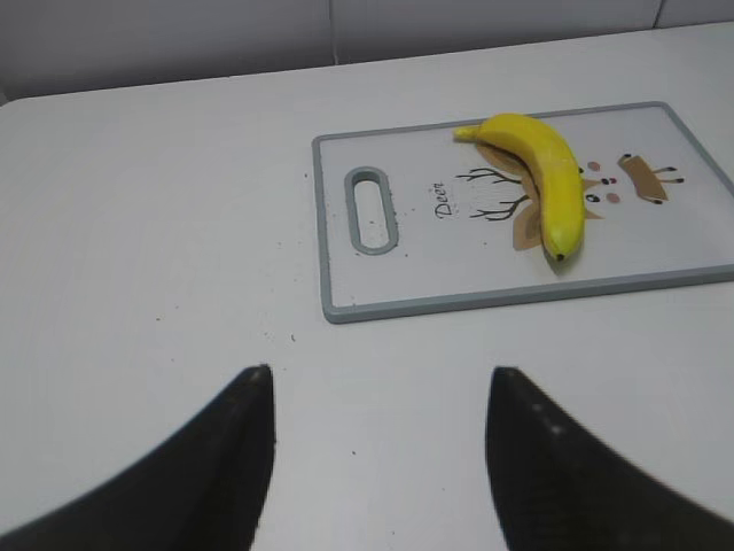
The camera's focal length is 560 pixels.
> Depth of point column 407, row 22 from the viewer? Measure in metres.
Looks like 0.647m.
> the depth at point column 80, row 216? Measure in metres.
Depth: 0.502m.
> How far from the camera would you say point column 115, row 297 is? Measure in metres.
Point column 115, row 297 sits about 0.441m away.
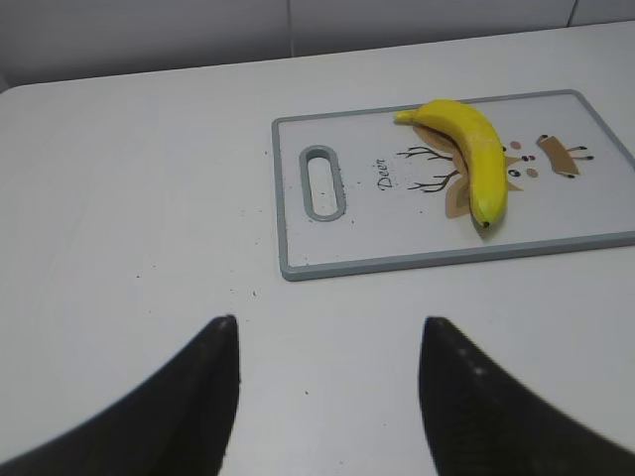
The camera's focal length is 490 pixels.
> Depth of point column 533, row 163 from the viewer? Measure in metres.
Looks like 0.493m.
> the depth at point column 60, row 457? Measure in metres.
Depth: 0.063m.
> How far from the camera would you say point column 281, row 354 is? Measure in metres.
Point column 281, row 354 sits about 0.374m away.
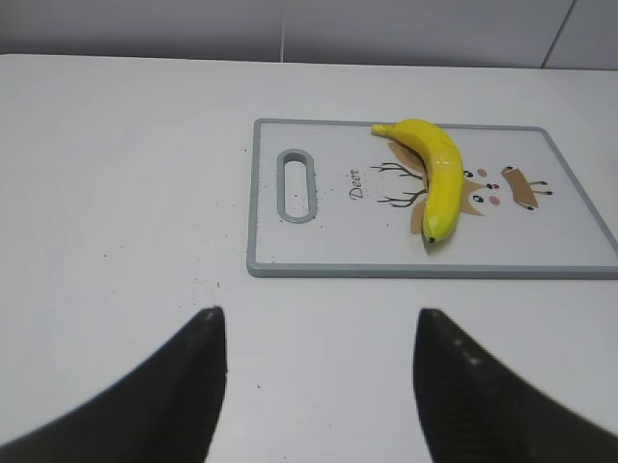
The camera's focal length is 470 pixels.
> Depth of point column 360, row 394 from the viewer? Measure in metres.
Looks like 0.356m.
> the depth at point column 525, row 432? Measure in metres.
Depth: 0.069m.
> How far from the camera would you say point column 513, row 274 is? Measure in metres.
Point column 513, row 274 sits about 0.438m away.
